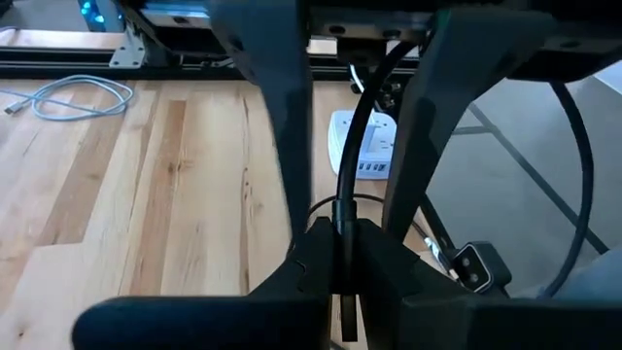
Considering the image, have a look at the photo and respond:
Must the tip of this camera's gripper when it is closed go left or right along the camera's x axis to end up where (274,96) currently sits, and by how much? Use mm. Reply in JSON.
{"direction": "left", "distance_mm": 22}

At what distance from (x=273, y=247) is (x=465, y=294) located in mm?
314

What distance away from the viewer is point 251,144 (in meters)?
0.47

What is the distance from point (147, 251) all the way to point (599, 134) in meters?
2.76

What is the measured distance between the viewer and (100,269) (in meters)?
0.32

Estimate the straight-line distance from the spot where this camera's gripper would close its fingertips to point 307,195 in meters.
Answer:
0.02

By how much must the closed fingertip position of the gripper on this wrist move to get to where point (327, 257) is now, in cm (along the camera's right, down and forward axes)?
(-0.7, 0.0, -3.4)

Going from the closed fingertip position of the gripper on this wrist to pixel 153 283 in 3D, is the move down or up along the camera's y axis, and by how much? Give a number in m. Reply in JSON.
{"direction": "down", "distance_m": 0.088}

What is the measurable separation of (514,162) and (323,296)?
208.0cm

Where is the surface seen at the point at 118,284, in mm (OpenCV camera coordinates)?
(-194, 106, 311)

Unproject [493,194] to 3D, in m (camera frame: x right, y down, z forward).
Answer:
(0.914, 0.088, 1.588)

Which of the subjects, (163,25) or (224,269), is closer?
(163,25)

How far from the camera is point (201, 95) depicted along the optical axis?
538 mm

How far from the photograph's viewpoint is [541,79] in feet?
0.42

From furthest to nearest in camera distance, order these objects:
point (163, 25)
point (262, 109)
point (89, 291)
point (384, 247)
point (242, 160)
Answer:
point (262, 109) → point (242, 160) → point (89, 291) → point (163, 25) → point (384, 247)

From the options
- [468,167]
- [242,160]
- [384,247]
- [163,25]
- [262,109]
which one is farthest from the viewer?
[468,167]

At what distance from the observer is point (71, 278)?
1.014ft

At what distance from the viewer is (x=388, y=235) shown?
0.294ft

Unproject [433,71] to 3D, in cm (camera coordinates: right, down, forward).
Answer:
(3.6, -3.1, 9.3)

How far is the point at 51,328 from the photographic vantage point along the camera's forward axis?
279 millimetres

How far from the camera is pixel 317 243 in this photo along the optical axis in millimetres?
83

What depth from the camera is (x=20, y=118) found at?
0.45m

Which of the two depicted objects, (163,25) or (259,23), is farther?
(163,25)

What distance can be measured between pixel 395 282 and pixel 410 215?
0.04m

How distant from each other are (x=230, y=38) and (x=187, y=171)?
353mm

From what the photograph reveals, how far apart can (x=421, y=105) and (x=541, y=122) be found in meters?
2.54

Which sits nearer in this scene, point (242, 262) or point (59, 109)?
point (242, 262)
